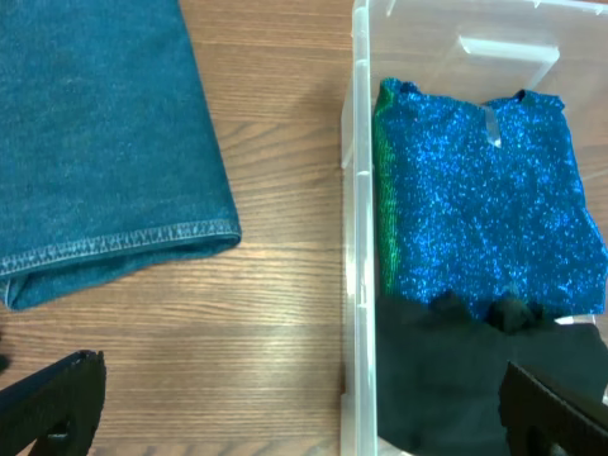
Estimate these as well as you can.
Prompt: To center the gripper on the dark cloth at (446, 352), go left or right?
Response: right

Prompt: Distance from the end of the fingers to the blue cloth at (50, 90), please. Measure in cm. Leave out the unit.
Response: 33.8

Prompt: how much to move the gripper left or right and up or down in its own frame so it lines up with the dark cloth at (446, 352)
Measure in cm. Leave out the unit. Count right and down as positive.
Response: [11.2, 15.2]

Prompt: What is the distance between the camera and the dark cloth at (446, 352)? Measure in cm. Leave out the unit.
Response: 31.6

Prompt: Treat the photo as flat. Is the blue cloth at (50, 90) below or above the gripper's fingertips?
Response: above

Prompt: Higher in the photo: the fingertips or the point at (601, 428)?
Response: the fingertips

